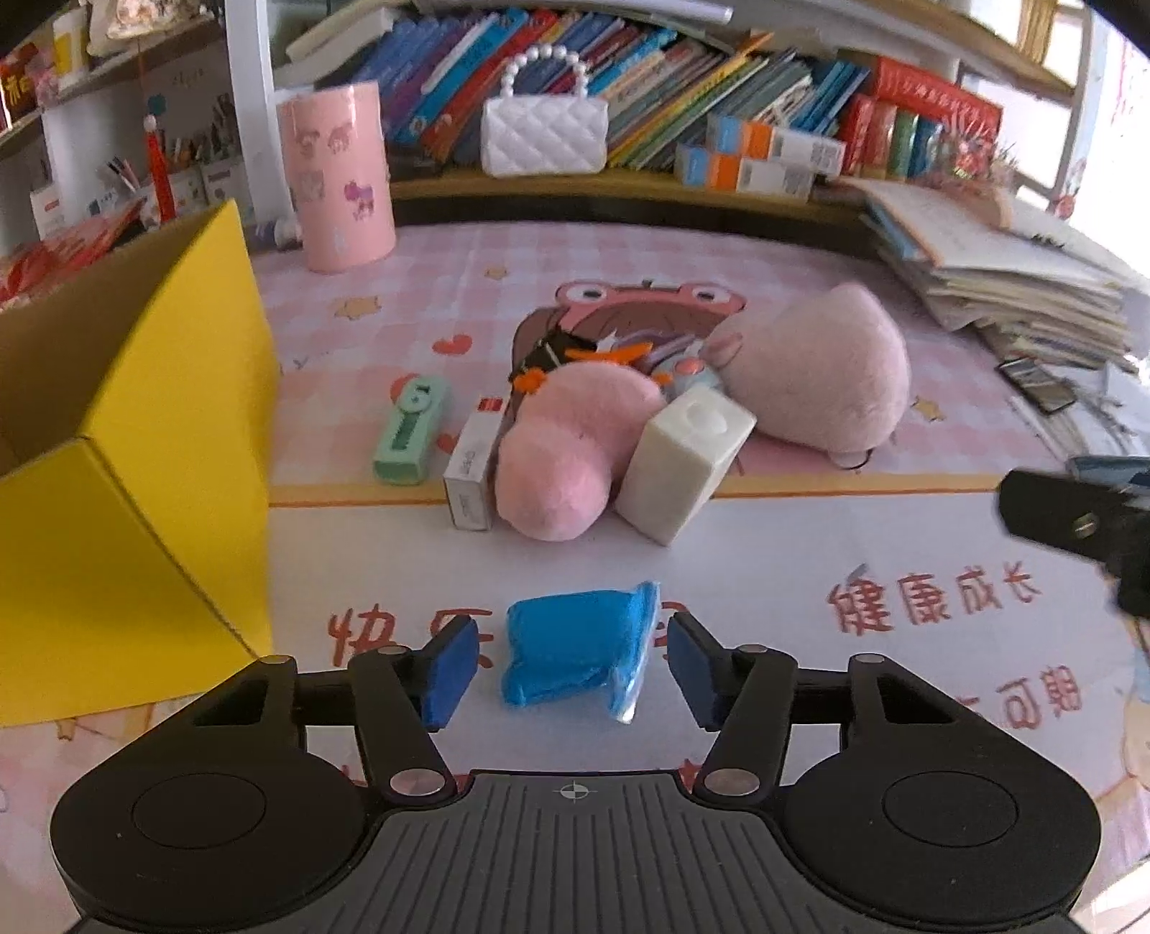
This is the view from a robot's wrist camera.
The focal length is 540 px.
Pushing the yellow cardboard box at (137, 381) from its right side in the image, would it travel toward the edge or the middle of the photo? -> the edge
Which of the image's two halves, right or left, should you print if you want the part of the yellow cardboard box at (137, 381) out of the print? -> right
